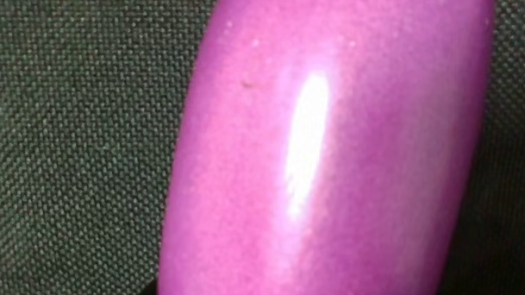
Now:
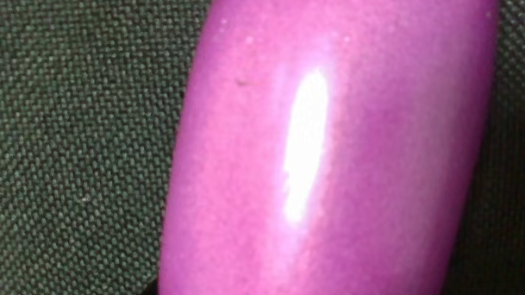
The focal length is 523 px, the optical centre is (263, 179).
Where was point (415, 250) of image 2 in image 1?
moved
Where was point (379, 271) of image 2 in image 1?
moved
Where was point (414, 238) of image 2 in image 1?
moved
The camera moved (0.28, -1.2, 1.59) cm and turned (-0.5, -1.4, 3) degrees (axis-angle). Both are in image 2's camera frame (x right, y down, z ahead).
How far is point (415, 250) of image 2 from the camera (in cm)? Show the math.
In image 1: it moved, so can't triangulate
Estimated depth ≈ 7.3 cm
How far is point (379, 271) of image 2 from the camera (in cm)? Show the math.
In image 1: it moved, so can't triangulate
Estimated depth ≈ 7.2 cm
